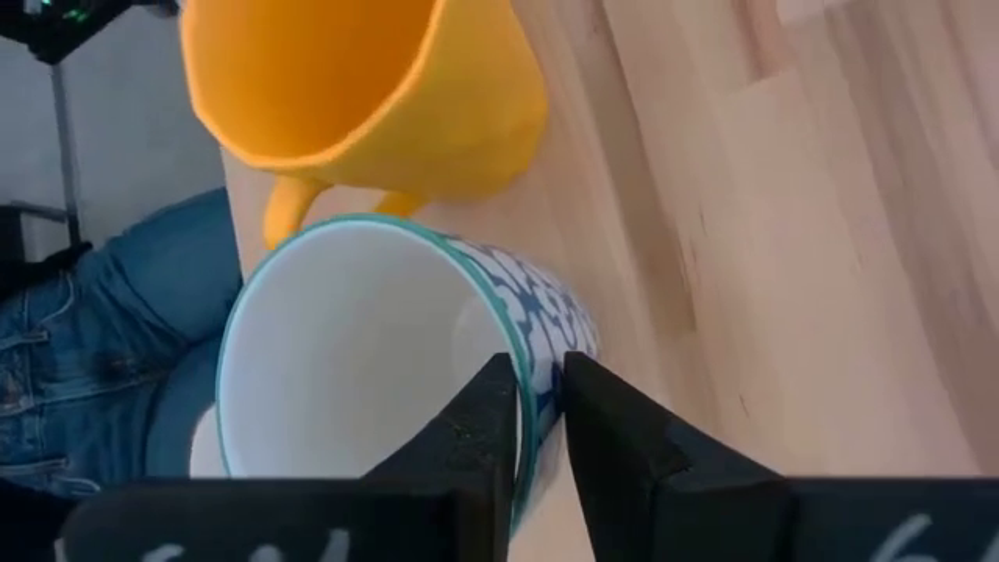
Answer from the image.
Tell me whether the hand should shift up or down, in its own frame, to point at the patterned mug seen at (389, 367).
Down
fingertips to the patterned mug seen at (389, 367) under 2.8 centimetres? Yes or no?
No
